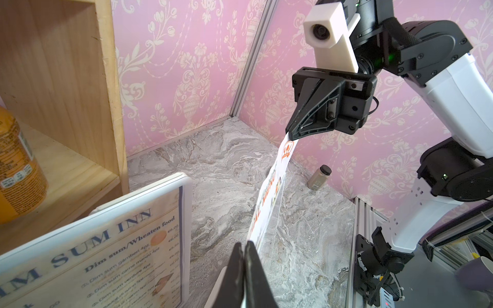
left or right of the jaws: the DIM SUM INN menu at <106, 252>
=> left
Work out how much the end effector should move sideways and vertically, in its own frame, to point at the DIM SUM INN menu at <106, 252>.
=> left: 12.7cm, down: 6.1cm
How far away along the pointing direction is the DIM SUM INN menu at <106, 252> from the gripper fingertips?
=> around 3.9cm
